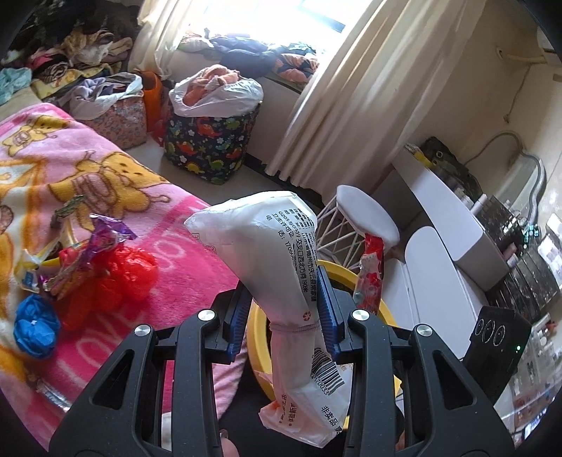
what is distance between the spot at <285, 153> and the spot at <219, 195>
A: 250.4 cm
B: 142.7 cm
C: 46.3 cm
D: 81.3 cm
C
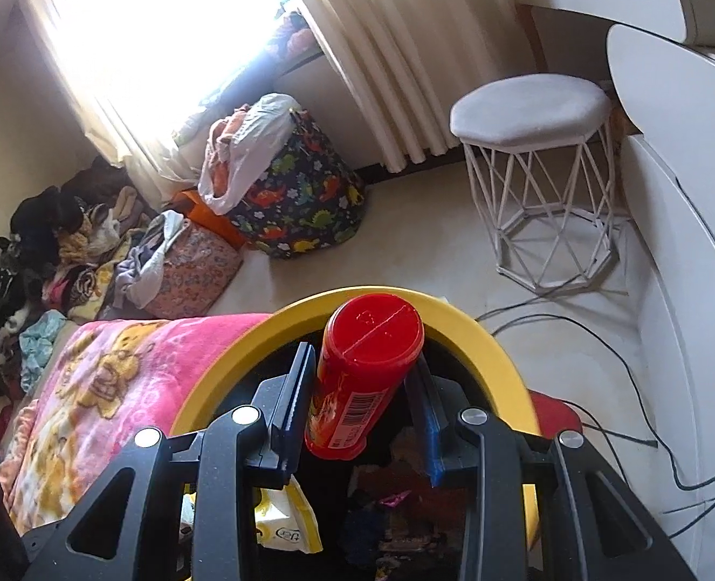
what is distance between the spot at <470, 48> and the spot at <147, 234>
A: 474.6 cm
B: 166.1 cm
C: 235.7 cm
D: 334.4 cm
B
